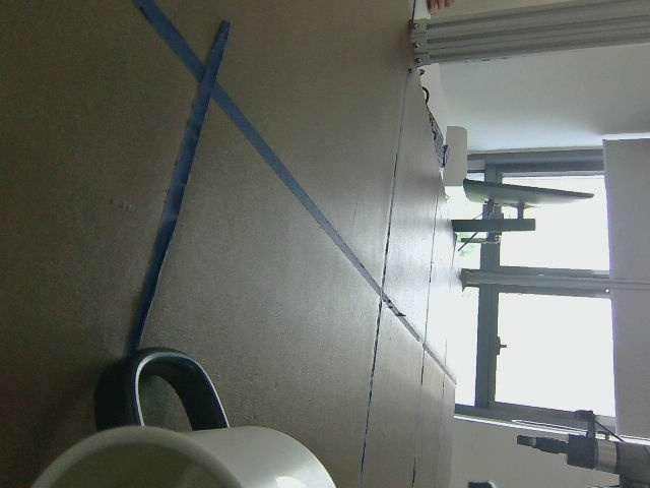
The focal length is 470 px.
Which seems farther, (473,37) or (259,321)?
(473,37)

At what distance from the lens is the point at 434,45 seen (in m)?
0.679

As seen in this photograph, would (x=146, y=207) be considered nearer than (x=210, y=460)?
No

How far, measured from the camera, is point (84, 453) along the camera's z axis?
16.1cm

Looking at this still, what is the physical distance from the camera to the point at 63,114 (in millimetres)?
165

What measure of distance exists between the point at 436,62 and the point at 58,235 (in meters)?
0.666

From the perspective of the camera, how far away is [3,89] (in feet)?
0.476

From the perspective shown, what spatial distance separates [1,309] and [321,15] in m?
0.325

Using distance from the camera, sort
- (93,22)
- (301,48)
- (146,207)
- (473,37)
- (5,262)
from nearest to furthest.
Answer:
(5,262)
(93,22)
(146,207)
(301,48)
(473,37)

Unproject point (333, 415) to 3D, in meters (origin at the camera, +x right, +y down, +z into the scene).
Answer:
(0.008, 0.159, 0.442)

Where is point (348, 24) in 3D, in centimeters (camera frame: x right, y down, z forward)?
(2.2, -20.7, 44.2)

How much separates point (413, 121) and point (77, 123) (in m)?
0.639

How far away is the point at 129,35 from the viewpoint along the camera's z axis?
192 mm

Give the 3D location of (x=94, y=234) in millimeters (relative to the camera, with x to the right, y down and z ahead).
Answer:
(-88, -4, 180)

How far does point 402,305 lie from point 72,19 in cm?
60.7

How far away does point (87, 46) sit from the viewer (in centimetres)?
17.3

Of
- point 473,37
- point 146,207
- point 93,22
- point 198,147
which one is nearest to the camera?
point 93,22

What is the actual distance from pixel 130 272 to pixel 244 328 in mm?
101

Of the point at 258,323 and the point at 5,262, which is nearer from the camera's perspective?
the point at 5,262

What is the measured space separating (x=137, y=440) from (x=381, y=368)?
47.2 centimetres

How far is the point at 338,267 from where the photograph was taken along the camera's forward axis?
43.9cm

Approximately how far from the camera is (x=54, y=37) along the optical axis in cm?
16.0

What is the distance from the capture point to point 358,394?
51.3 cm
